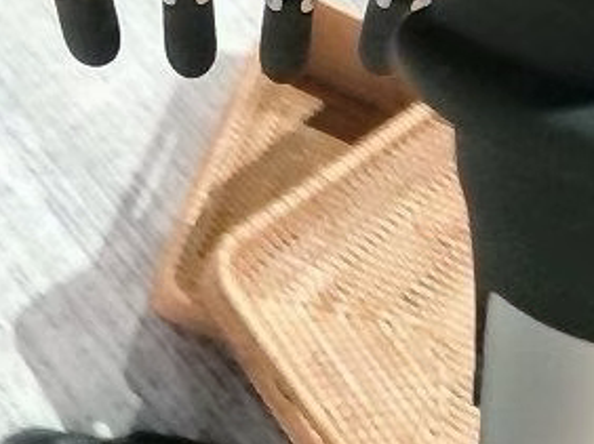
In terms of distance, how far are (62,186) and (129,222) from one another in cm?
6.3

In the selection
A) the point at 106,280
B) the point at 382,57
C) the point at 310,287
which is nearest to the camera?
the point at 382,57

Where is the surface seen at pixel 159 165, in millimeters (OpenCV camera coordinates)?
(-120, -50, 558)

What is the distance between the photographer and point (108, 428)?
502mm

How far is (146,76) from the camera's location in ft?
1.874

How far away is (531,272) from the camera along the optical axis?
71 mm

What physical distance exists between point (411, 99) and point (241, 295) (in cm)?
33.0

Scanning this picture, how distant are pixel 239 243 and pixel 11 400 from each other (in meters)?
0.272

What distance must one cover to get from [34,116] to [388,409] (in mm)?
360

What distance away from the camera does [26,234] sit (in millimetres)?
508

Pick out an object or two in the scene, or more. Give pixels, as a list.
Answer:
- basket (359, 295)

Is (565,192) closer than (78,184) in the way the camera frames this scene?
Yes

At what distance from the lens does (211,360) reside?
540 millimetres

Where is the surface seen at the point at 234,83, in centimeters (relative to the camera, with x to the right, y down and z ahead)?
(-5.8, -12.8, 59.7)

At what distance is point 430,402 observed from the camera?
452 millimetres

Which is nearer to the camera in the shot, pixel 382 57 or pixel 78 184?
pixel 382 57

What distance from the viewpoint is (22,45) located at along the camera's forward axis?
539 mm

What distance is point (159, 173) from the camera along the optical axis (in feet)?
1.828
